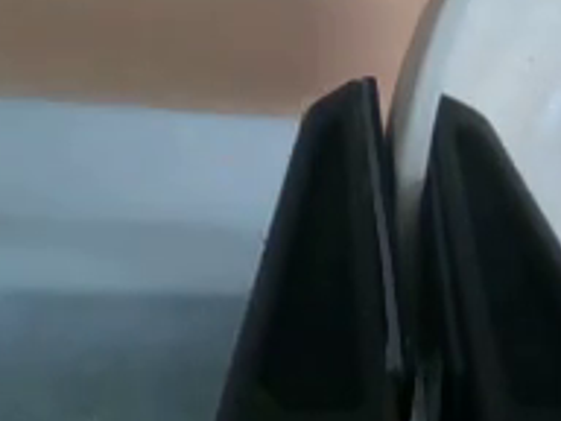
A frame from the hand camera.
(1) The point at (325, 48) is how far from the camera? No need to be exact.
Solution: 30 cm.
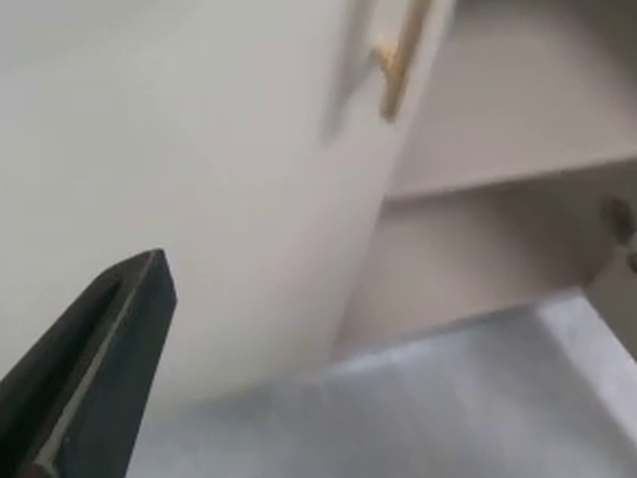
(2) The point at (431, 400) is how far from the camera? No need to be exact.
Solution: 90 cm.
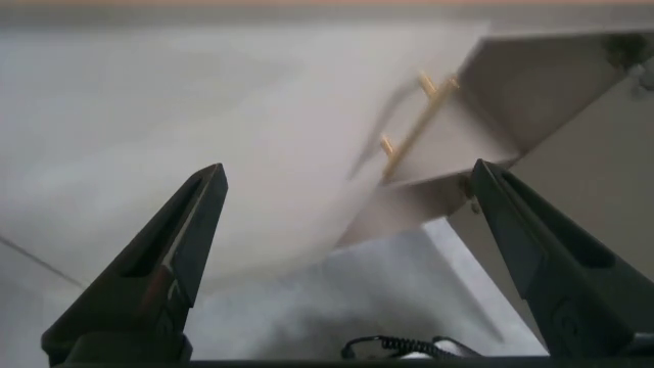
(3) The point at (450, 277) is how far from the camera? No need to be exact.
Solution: 93 cm.
